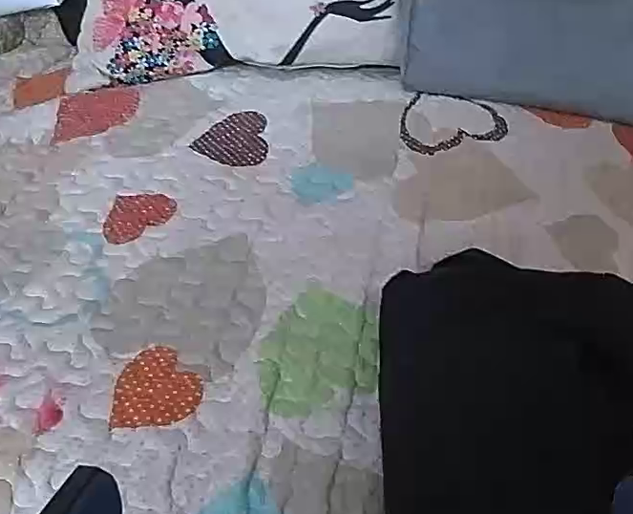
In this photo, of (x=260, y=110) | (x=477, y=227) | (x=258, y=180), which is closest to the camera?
(x=477, y=227)

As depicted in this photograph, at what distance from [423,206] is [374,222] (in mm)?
41

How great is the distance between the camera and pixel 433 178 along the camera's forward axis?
18.31 inches

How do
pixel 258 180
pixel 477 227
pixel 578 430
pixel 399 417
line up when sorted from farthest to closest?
pixel 258 180, pixel 477 227, pixel 399 417, pixel 578 430

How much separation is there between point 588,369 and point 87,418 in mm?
266

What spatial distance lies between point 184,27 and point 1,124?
21.1cm

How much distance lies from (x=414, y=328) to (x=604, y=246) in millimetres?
191

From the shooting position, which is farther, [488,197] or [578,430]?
[488,197]

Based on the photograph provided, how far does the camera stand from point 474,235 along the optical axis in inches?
16.09

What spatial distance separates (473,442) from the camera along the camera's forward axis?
0.819ft

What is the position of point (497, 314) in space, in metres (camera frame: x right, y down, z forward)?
(0.090, 0.028, 0.282)

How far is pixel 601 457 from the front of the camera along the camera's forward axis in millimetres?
233

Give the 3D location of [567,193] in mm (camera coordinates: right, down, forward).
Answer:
(203, -54, 447)

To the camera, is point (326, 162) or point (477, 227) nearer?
point (477, 227)

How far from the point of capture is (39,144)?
517mm

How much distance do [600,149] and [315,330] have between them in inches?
13.26

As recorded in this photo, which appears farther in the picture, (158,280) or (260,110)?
(260,110)

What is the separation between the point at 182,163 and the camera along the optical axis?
49.4 centimetres

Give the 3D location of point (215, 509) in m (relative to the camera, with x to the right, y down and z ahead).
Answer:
(-0.052, 0.123, 0.267)

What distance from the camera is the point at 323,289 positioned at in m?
0.379

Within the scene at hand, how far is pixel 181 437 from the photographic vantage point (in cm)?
29.6

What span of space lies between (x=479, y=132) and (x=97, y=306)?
360 mm

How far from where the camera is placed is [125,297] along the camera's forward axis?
1.240 feet
